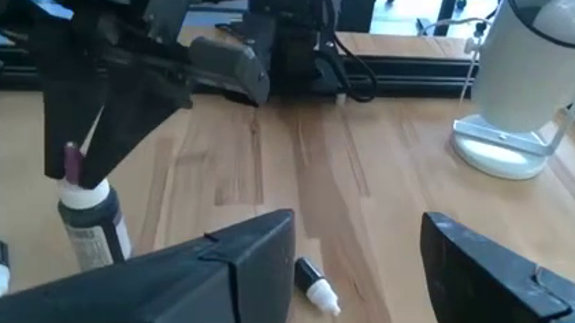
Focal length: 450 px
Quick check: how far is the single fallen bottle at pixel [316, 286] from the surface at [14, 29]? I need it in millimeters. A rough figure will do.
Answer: My estimate is 244 millimetres.
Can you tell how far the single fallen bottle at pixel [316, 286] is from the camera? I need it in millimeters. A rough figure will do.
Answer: Depth: 319 millimetres.
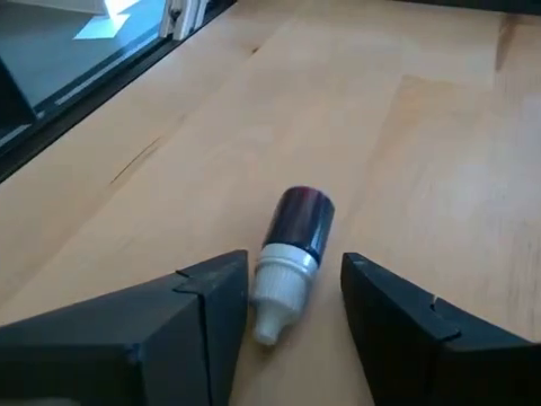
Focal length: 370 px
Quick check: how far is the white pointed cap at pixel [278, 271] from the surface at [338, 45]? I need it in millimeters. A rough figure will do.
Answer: My estimate is 165 millimetres.
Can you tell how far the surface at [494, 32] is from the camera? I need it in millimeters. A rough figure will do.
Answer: Depth: 216 millimetres.
